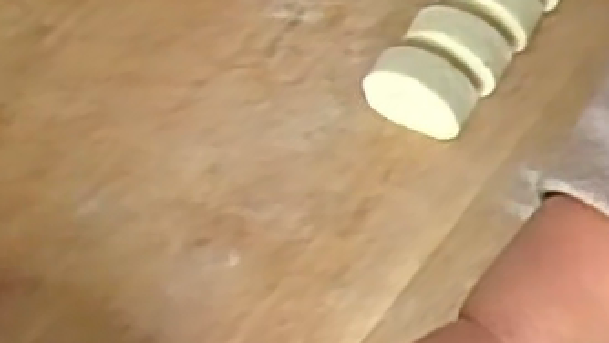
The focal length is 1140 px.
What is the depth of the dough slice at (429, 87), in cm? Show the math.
Opposite edges: (373, 65), (468, 120)
True size ≈ 6.4 cm
Size in the image = √((468 - 373)² + (120 - 65)²) = 110 px
Distance = focal length × true size / size in the image = 1140 × 6.4 / 110 = 66.3 cm
